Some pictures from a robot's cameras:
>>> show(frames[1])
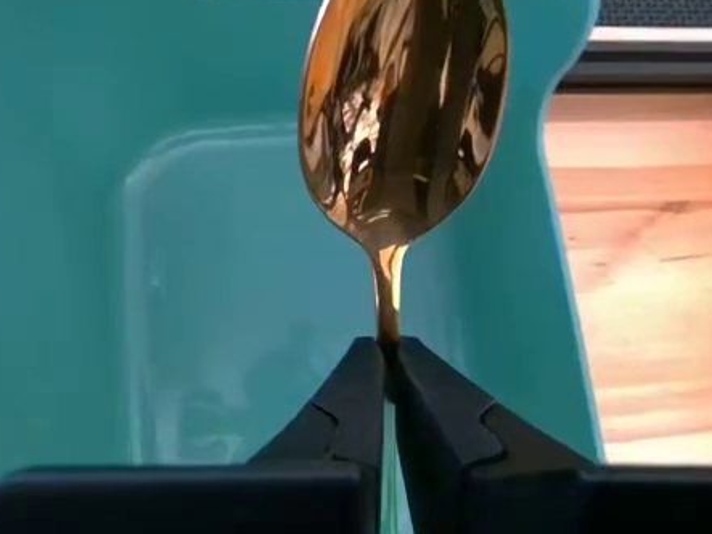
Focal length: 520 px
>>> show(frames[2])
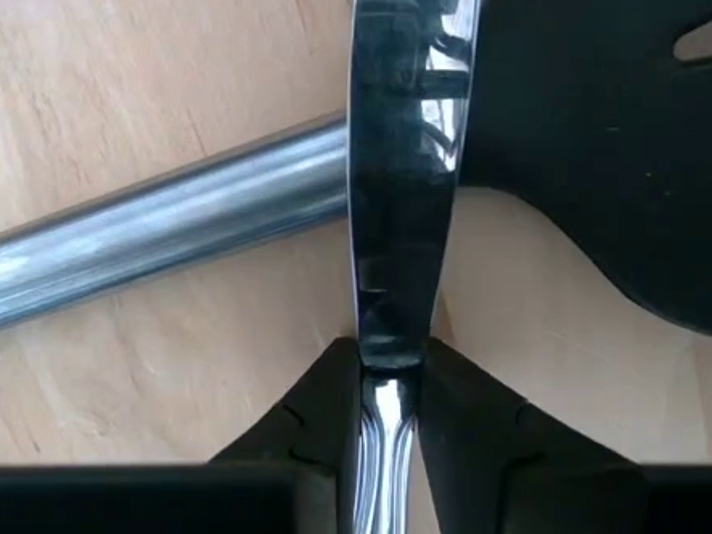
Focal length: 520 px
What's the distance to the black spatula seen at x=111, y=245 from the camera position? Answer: Close to 9.2 cm.
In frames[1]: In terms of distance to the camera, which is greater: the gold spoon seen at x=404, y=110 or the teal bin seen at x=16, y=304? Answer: I'd go with the teal bin.
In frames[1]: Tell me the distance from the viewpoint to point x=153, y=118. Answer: The camera is 21.5 cm from point x=153, y=118.
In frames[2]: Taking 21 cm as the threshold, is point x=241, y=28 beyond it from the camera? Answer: No
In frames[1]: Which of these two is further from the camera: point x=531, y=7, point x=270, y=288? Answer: Farther: point x=270, y=288
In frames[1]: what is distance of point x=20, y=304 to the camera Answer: Depth: 15.1 cm.
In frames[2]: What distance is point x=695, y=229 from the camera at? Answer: Point x=695, y=229 sits about 8.9 cm away.
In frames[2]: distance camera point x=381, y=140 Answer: Roughly 7.6 cm.
